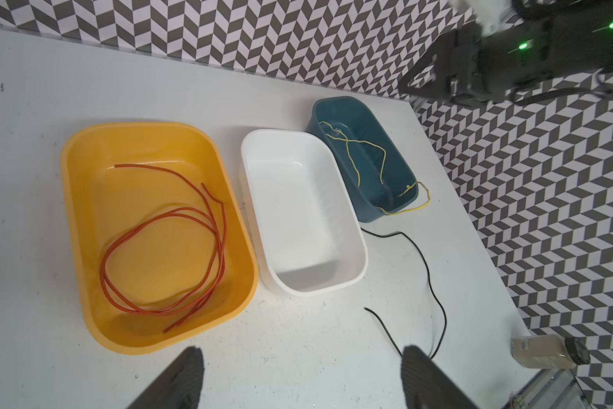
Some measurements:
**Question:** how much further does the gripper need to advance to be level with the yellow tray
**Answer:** 18.5 centimetres

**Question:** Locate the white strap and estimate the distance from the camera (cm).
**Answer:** I don't see the white strap anywhere in the frame.

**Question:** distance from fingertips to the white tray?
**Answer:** 35.0 centimetres

